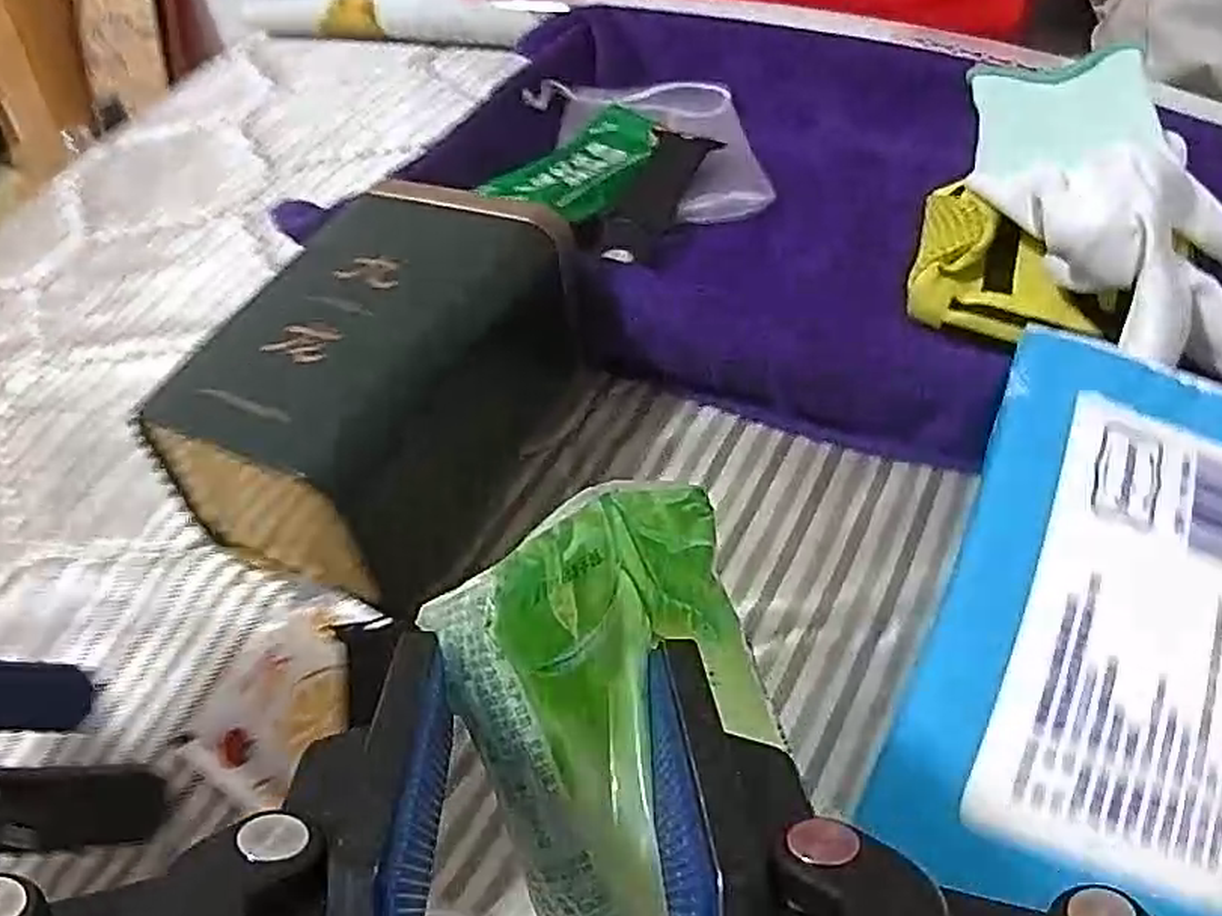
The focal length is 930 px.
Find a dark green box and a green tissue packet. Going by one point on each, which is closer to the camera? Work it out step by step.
Dark green box: at (348, 431), depth ≈ 22.3 cm
Green tissue packet: at (549, 636), depth ≈ 13.1 cm
Comparison: 13.1 < 22.3
Answer: green tissue packet
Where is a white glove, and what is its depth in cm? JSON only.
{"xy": [1111, 214], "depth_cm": 23.3}
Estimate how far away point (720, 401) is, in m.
0.30
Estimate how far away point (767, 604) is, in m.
0.24
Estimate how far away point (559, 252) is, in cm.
27.4
